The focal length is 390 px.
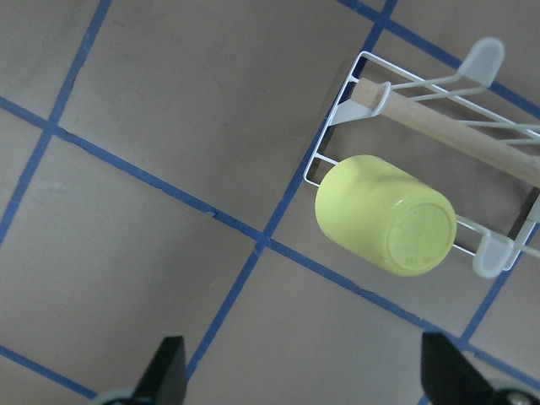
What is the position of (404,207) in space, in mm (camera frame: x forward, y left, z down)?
(237, -80, 3)

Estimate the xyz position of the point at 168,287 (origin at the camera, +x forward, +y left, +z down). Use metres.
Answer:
(0.408, 0.107, 0.088)

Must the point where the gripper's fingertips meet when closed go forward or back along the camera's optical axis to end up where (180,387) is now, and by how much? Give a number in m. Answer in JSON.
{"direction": "back", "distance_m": 0.022}

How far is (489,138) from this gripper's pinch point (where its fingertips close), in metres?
0.16

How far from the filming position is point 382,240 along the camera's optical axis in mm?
239

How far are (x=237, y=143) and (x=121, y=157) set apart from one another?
0.12 m

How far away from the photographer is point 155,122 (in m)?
0.39

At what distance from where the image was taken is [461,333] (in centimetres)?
41.4

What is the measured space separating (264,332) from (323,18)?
12.58 inches

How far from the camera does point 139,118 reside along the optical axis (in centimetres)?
38.4

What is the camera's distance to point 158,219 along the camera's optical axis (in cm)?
39.8

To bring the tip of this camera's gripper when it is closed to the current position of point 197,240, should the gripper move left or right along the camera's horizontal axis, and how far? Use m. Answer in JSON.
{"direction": "left", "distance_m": 0.088}

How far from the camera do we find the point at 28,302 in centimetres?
41.0

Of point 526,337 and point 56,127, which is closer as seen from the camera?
point 56,127

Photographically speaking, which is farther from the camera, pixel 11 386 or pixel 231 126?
pixel 11 386

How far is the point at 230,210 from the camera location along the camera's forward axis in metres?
0.40

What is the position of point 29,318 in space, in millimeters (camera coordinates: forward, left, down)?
(412, 256, 122)

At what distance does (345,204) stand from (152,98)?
225 millimetres

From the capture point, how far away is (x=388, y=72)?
0.38 m

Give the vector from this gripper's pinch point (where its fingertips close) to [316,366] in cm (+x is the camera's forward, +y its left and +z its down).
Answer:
(25.9, -3.6, 11.8)

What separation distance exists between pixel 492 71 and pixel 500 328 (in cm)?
30.3

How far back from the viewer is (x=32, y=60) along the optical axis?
37.7 centimetres

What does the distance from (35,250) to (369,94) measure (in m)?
0.37

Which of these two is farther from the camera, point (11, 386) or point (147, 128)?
point (11, 386)

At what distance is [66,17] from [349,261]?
0.36m
